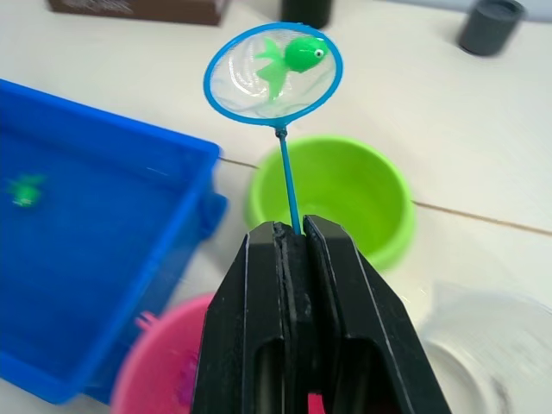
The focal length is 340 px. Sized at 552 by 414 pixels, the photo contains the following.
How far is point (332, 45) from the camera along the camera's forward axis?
0.589 ft

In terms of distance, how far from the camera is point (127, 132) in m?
0.27

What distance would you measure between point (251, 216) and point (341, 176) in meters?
0.09

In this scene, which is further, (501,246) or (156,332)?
(501,246)

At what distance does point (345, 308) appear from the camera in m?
0.06

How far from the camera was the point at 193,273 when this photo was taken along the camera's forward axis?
274 mm

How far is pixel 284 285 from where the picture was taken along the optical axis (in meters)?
0.07

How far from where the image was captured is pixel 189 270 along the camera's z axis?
0.27 meters

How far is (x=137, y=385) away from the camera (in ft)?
0.54

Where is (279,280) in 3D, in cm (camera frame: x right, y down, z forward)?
(0.1, 1.5, 6.5)

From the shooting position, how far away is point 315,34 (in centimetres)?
18.0

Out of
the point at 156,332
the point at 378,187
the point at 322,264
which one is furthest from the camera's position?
the point at 378,187

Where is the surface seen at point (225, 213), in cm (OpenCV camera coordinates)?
(-4.4, 0.8, 30.1)

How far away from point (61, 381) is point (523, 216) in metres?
0.38

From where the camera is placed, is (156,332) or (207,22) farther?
(207,22)

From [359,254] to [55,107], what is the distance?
1.002ft

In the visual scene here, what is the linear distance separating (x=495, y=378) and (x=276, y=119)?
0.24m
